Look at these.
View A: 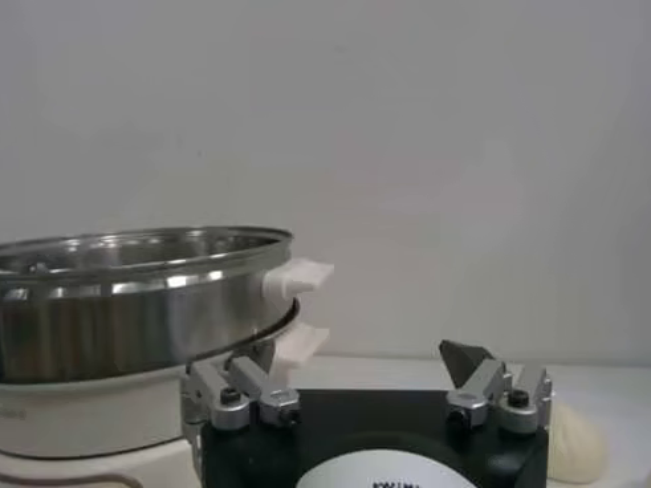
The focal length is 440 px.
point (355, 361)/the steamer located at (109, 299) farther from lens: Point (355, 361)
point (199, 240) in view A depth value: 21.3 in
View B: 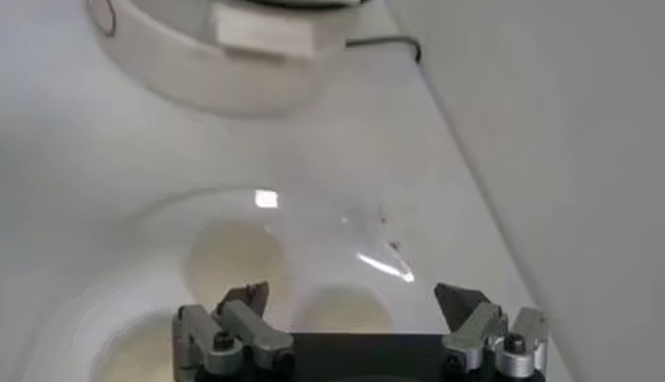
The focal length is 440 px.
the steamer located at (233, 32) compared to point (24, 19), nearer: The steamer located at (233, 32)
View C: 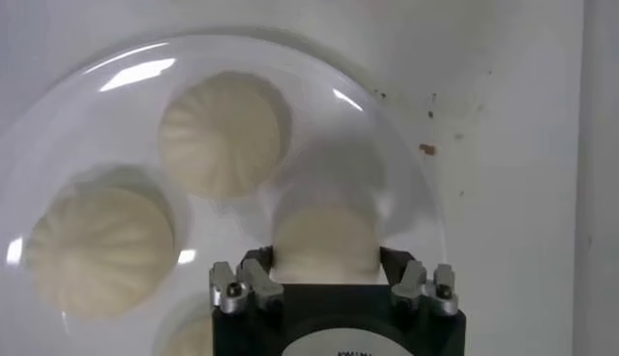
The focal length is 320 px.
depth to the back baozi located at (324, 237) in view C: 8.9 in
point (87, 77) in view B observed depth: 16.5 in
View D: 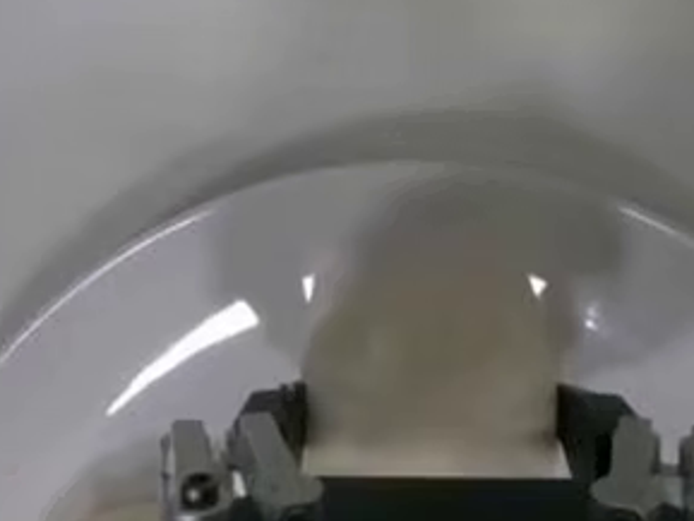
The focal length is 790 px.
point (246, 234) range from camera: 9.1 in
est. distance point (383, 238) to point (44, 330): 3.9 in
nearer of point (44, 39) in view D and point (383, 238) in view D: Point (383, 238) in view D
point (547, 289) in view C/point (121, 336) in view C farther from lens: Point (547, 289) in view C
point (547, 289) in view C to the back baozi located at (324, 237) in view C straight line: 8.5 in
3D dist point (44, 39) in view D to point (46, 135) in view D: 1.3 in
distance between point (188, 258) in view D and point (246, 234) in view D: 0.7 in
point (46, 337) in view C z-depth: 8.1 in
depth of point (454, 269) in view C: 10.4 in
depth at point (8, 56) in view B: 15.8 in
